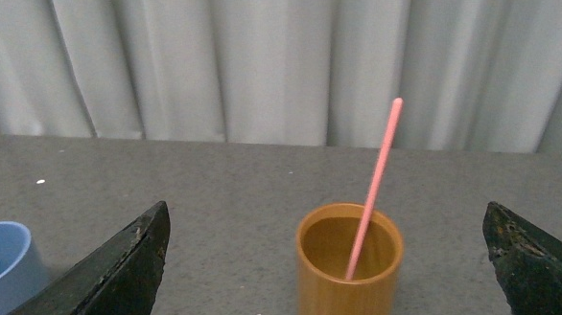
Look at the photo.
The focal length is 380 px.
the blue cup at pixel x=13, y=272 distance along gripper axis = 12.1 cm
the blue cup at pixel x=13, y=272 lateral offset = left 22.2 cm
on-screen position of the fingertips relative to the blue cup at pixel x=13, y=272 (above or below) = above
